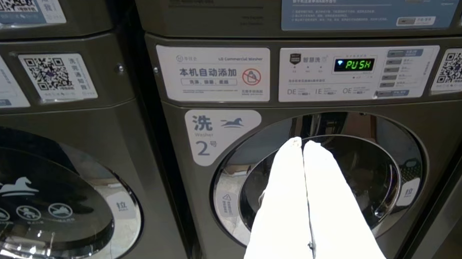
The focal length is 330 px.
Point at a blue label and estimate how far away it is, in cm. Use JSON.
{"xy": [317, 10], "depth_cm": 49.9}
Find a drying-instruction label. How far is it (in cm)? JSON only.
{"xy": [210, 74], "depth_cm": 57.1}
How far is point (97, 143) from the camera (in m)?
0.68
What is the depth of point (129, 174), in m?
0.75
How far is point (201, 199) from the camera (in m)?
0.82
